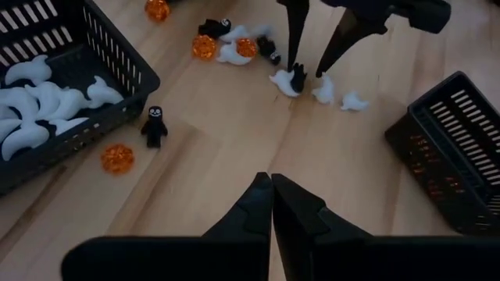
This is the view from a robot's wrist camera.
**Question:** Edge to edge, how wide is the orange ball at pixel (204, 43)?
**Answer:** approx. 0.9 inches

**Question:** Camera distance of the stray white ghost at pixel (323, 93)?
**Answer:** approx. 11.2 inches

